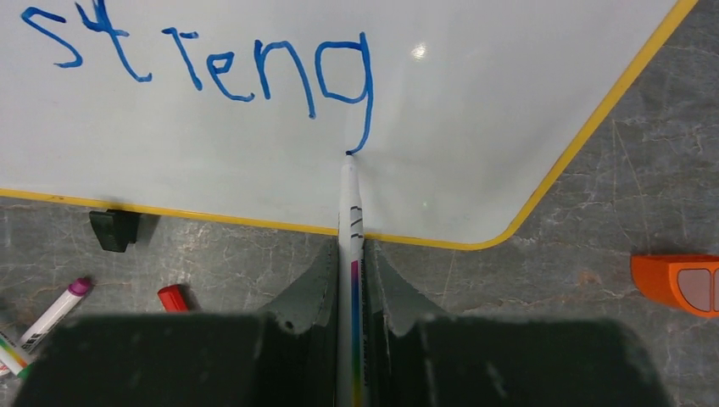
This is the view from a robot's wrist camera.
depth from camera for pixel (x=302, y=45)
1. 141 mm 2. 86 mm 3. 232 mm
1. 141 mm
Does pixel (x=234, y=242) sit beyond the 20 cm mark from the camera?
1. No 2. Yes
2. Yes
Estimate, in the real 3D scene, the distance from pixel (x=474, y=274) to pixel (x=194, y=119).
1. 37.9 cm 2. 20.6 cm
2. 20.6 cm
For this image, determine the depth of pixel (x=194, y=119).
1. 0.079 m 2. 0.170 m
2. 0.170 m
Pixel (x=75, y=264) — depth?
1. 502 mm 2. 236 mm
2. 236 mm
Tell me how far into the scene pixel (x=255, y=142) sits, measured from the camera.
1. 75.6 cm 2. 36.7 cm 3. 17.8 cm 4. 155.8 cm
3. 17.8 cm
